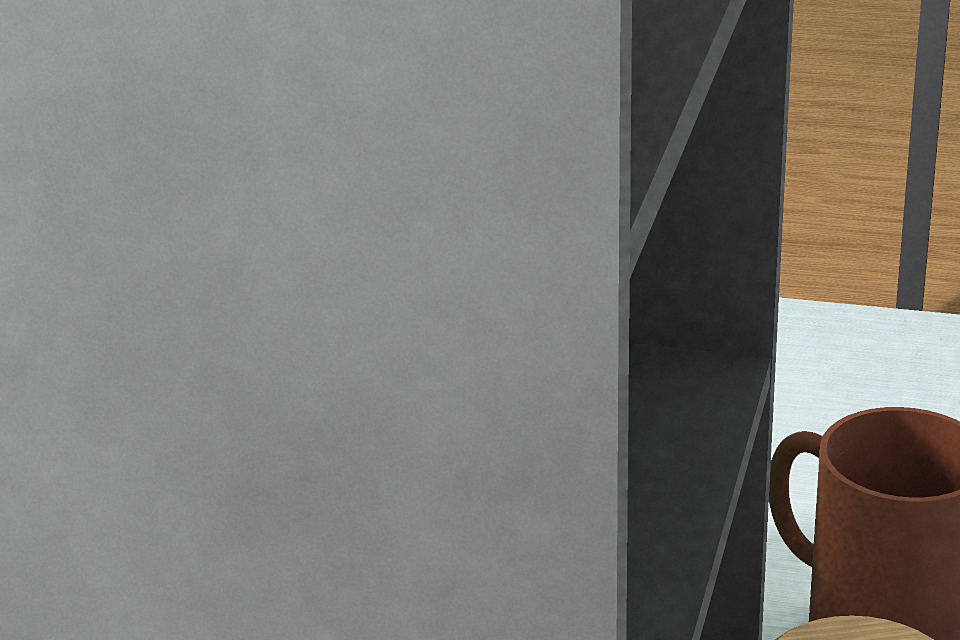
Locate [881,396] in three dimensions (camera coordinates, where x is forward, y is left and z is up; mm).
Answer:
(1160, -223, -42)

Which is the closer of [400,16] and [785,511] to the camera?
[400,16]

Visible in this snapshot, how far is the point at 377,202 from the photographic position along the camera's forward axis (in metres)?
0.46

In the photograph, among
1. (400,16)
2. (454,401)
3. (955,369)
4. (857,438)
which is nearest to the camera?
(400,16)

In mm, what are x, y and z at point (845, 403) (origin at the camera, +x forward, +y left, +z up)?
(1155, -202, -46)

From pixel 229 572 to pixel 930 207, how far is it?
7.916ft

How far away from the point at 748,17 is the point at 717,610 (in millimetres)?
261

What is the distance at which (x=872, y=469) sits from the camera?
97.0 cm

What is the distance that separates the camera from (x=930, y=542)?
2.964 feet

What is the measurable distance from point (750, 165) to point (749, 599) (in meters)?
0.20

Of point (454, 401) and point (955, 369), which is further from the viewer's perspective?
point (955, 369)

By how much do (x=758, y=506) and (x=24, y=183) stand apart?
0.42 m

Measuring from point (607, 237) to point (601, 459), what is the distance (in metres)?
0.06

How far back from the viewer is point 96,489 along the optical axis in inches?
20.61

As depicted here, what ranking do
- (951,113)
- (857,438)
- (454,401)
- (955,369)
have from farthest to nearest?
(951,113)
(955,369)
(857,438)
(454,401)

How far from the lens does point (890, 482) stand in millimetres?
974

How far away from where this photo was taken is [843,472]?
3.156ft

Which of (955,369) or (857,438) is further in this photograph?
(955,369)

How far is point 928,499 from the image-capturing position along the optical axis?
0.89 metres

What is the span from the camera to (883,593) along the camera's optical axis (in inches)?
36.19

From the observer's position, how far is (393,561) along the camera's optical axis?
51.0cm

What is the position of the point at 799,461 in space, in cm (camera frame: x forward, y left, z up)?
(110.7, -16.9, -7.5)

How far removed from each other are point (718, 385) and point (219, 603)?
297 millimetres
